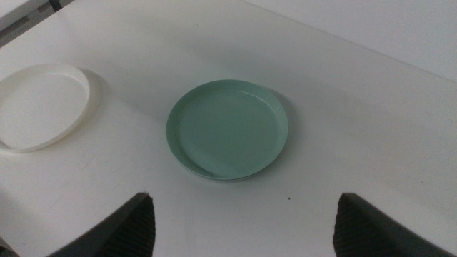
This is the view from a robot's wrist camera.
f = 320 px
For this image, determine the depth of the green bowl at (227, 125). About 51.1 centimetres
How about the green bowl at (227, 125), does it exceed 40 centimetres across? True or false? False
